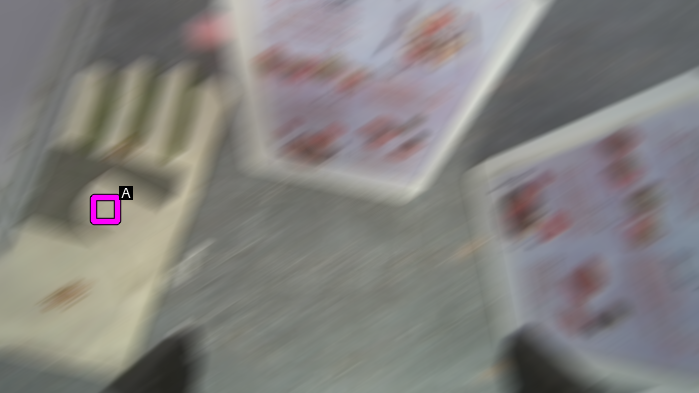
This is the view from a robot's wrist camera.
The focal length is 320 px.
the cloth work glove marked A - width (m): 0.136
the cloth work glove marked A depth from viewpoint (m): 0.287
